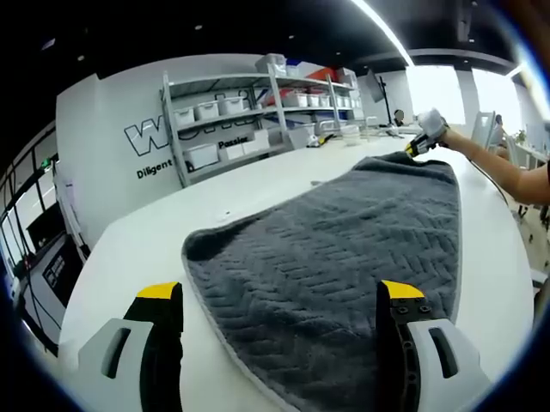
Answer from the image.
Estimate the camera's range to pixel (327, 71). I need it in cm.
389.8
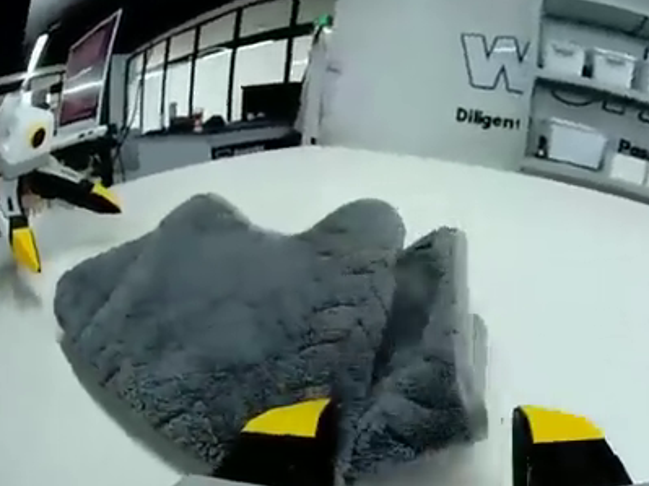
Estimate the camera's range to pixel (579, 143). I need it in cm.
166.0
